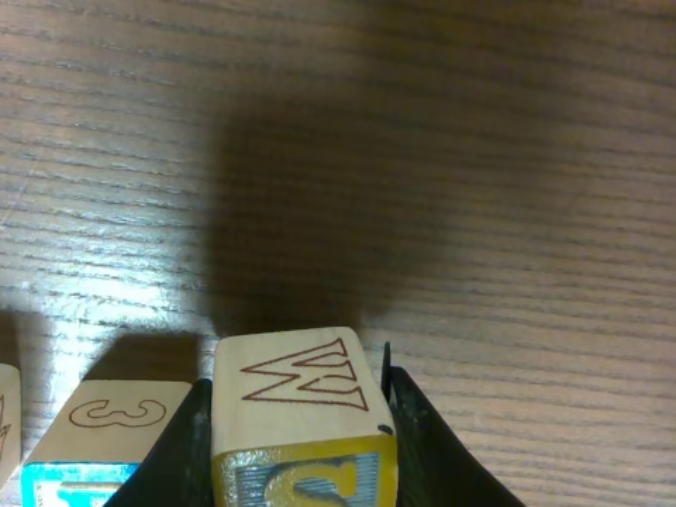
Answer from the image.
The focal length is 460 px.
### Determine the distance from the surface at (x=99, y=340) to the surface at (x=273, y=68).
They're about 76 mm apart.

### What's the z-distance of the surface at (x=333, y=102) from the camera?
The surface at (x=333, y=102) sits about 101 mm away.

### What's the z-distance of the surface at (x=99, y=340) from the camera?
Roughly 105 mm.

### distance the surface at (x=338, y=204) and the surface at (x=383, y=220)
Roughly 11 mm.

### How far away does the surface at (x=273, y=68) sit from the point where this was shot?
Roughly 97 mm.

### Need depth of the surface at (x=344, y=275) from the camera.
112 mm or so.

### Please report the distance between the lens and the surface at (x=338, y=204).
Depth: 107 mm.

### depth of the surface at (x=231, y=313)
Looks like 109 mm.

